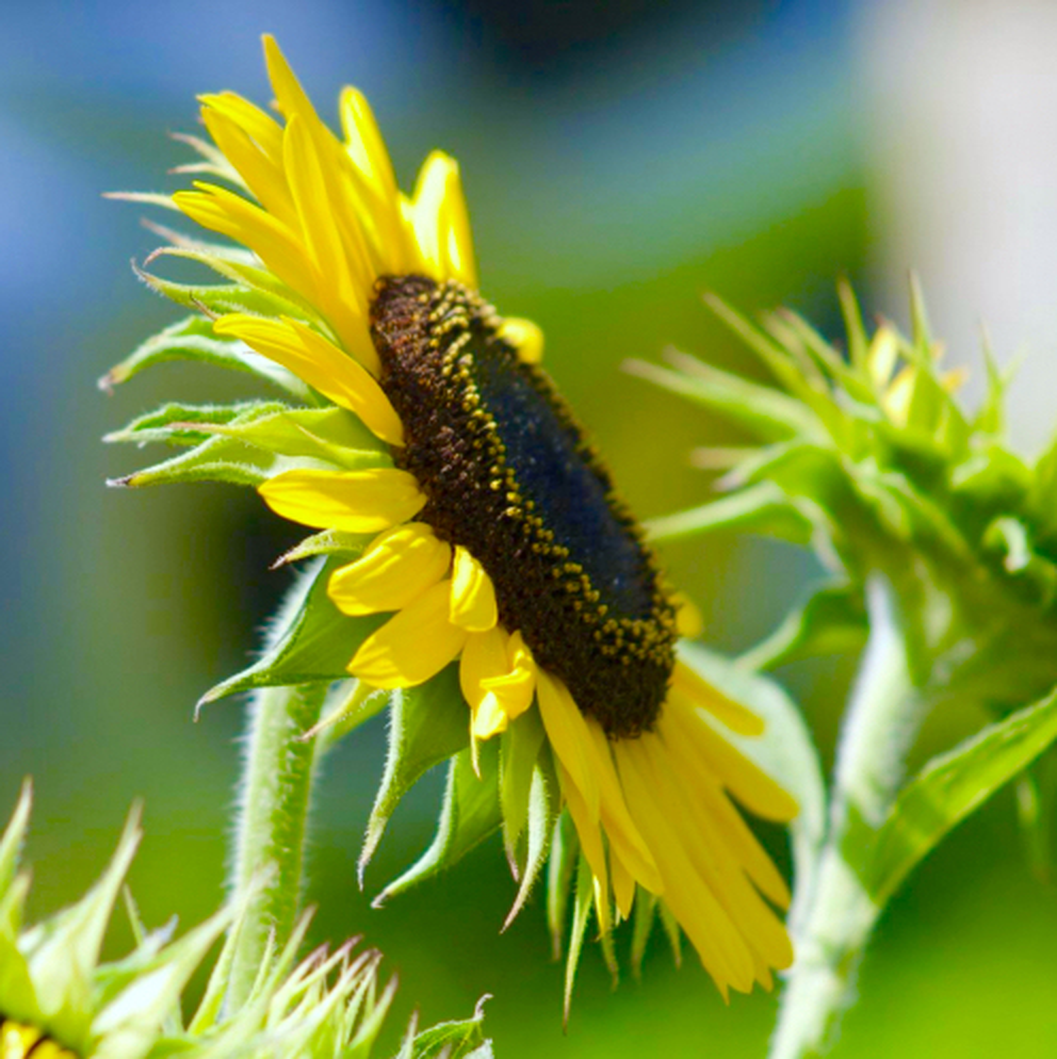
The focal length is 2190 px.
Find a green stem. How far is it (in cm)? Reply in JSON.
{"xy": [271, 812], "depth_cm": 29.1}
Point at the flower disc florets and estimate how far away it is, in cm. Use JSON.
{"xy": [525, 499], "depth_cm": 30.3}
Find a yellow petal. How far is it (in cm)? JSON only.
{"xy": [683, 874], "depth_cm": 31.0}
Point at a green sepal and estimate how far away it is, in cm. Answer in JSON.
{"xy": [267, 448], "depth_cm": 27.6}
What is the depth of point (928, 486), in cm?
37.0
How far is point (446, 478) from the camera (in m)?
0.292
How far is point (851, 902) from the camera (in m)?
0.358
